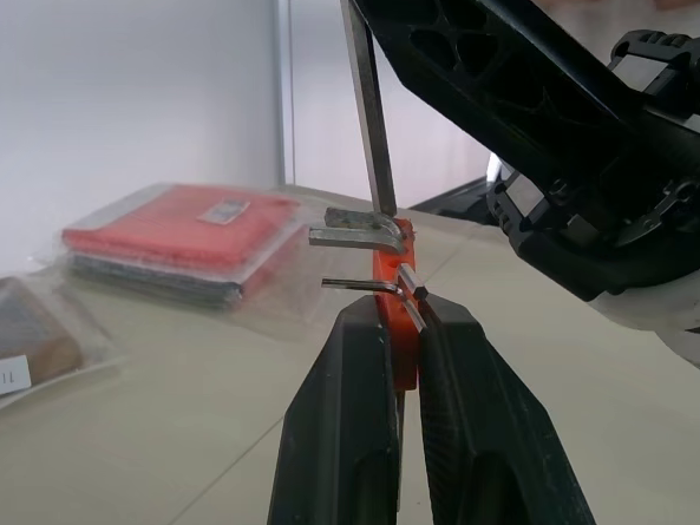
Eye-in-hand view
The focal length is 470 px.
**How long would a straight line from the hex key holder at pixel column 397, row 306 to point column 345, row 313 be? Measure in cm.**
About 1.1 cm.

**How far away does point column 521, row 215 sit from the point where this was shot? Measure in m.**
That's 0.113 m.

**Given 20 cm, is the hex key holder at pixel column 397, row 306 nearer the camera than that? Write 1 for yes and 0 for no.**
1

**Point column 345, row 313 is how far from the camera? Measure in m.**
Its depth is about 0.083 m.

